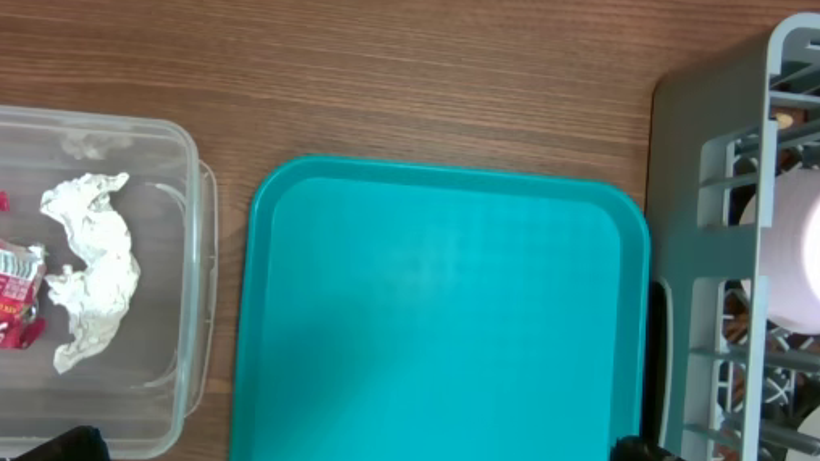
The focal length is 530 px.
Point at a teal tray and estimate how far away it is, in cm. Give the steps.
Pixel: (443, 315)
Edges: (237, 354), (639, 385)
Apparent size = √((639 - 237)² + (385 - 354)²) = 403 px
Real size ≈ 30.5 cm
Distance from the camera = focal length × real size / apparent size = 530 × 30.5 / 403 = 40.1 cm
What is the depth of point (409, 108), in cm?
40.5
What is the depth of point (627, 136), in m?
0.420
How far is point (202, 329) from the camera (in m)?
0.383
